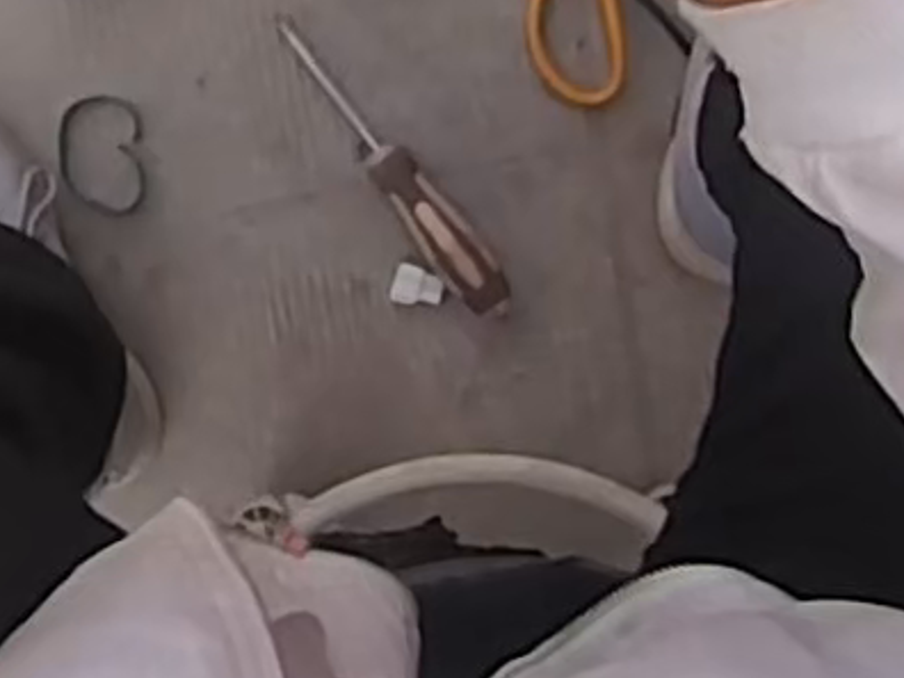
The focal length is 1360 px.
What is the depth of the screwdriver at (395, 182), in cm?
77.1
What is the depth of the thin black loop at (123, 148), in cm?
78.7
